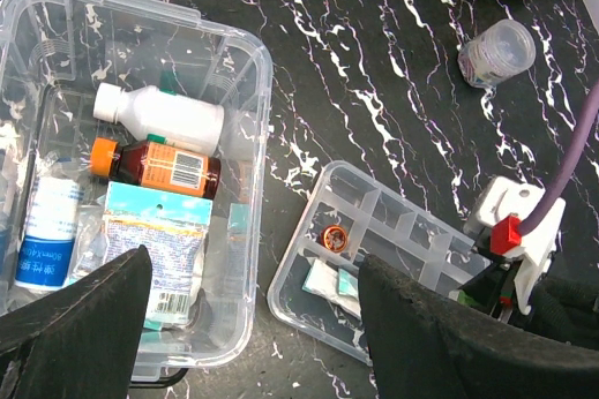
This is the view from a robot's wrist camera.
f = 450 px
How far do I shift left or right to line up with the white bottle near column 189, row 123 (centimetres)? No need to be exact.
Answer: 5 cm left.
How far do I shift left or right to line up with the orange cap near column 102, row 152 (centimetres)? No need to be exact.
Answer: 12 cm left.
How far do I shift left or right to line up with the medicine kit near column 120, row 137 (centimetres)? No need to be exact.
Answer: 12 cm left.
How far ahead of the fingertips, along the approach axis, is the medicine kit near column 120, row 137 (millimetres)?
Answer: ~209 mm.
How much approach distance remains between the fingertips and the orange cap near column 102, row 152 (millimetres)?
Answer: ~169 mm.
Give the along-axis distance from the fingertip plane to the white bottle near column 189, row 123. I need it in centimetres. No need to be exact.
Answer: ~20 cm.
